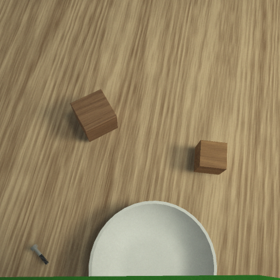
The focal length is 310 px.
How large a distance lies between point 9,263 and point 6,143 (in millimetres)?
133

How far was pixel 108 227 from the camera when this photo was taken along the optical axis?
0.319 metres

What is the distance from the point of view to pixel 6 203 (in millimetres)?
348

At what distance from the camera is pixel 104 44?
1.369 ft

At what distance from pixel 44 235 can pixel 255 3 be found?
0.430 m

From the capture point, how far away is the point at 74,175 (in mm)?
360

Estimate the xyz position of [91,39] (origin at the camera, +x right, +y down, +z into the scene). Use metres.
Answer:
(-0.065, -0.136, 0.418)

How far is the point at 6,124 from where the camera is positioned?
376 millimetres

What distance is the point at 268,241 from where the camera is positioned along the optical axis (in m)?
0.346

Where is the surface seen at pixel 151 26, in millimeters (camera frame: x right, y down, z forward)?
(17, -160, 430)

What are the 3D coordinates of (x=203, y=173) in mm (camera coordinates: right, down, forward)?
(77, 41, 367)

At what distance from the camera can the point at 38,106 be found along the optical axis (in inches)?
15.17

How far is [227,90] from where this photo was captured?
404 mm

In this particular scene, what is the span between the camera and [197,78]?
1.336 ft
